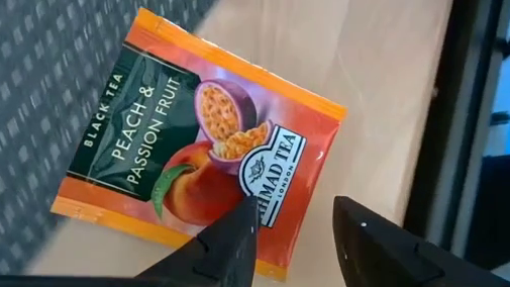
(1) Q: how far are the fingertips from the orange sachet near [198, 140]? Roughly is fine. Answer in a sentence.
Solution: Measured from the fingertips, the orange sachet near [198, 140] is 4 cm away.
